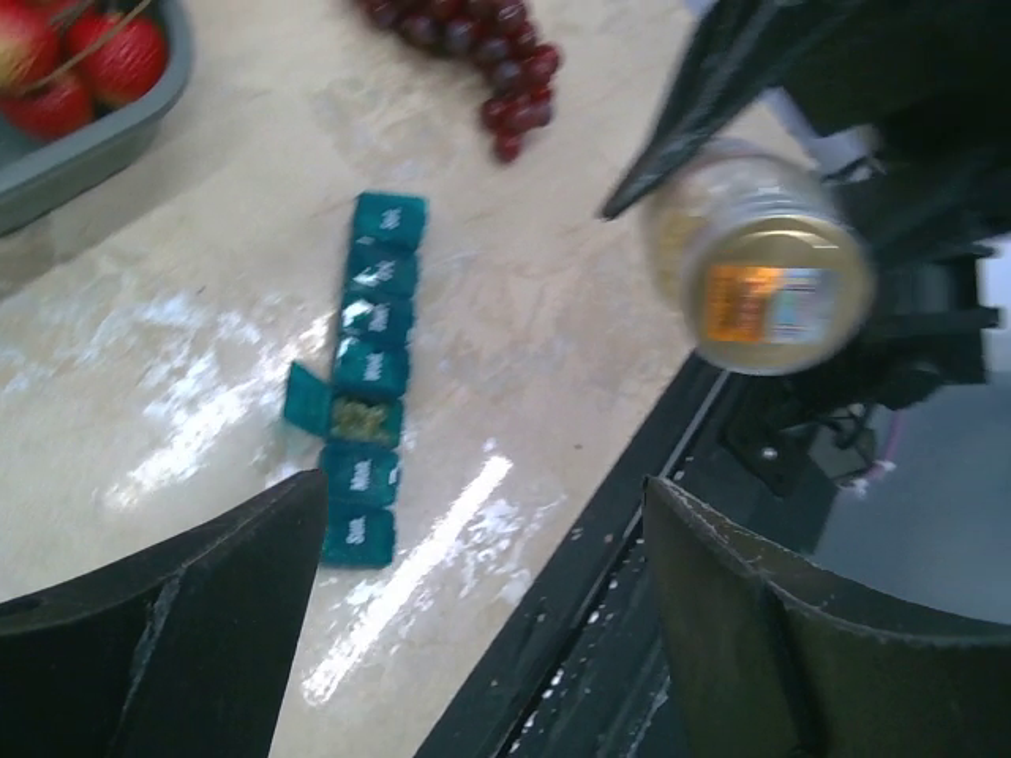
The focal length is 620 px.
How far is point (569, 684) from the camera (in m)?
0.343
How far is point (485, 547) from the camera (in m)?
0.346
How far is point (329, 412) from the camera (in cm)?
30.6
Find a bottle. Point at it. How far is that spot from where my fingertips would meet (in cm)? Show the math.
Where the fingertips would meet: pixel (481, 485), depth ~ 14.8 cm
Bottle: pixel (755, 256), depth ~ 13.1 cm
Forward = object depth - fingertip depth = 13.1 - 14.8 = -1.7 cm
Right of the fingertips ~ 6.0 cm
Down from the fingertips ~ -5.2 cm
Total distance = sqrt(forward**2 + right**2 + down**2) = sqrt((-1.7)**2 + 6.0**2 + (-5.2)**2) = 8.1 cm
